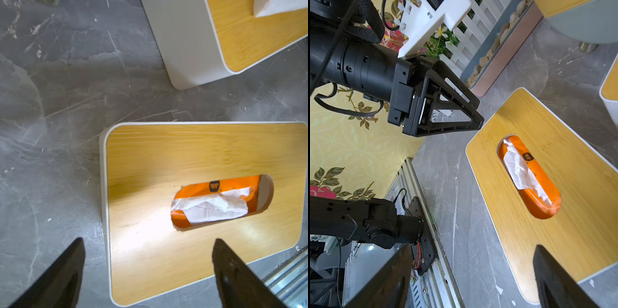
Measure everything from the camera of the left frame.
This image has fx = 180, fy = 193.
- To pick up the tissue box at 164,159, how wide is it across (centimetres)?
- Probably around 12.6 centimetres.
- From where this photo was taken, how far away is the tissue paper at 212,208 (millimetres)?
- Depth: 148 millimetres.
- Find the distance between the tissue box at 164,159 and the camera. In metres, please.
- Its depth is about 0.129 metres.
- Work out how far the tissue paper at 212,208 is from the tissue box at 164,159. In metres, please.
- roughly 0.060 metres
